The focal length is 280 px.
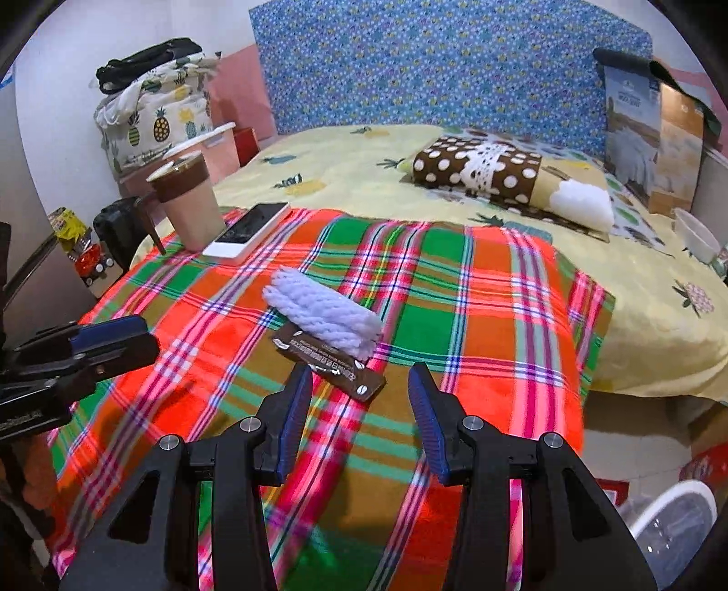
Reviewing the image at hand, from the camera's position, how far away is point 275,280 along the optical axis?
244 mm

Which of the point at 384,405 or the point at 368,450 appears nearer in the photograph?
the point at 368,450

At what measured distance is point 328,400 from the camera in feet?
0.615

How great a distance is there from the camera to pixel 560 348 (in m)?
0.184

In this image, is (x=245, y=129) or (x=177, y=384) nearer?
(x=177, y=384)

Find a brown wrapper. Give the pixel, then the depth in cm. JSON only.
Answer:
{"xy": [329, 361], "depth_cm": 20.1}

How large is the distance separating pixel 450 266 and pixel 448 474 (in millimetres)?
224

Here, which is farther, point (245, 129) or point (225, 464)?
point (245, 129)

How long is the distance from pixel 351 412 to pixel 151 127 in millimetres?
1128

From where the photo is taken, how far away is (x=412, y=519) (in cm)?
12.2

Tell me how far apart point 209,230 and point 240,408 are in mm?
281

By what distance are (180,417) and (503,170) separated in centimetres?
65.7

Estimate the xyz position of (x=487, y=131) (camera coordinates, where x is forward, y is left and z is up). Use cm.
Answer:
(95.7, -57.3, 74.2)

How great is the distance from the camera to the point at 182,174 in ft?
0.944

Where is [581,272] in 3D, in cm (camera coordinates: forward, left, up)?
(30.9, -32.8, 4.3)

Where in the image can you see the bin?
[673,518]

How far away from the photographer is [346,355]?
7.85 inches

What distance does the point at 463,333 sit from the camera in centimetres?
20.7

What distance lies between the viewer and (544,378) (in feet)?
0.537
